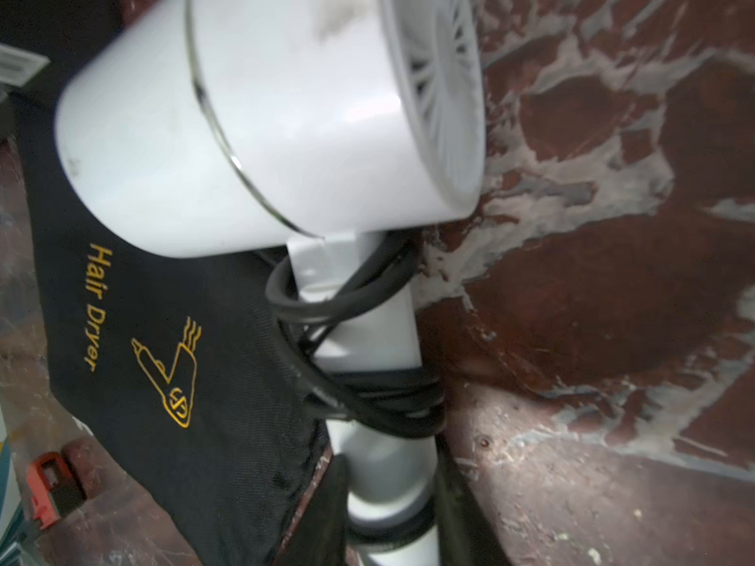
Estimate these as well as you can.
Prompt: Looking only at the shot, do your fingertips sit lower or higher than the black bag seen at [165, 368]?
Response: Lower

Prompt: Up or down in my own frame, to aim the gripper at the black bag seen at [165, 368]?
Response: down

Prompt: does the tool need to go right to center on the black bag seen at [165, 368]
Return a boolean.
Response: False

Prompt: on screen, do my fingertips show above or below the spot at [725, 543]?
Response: Above

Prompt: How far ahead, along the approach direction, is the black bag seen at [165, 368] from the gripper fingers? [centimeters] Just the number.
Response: 9.6

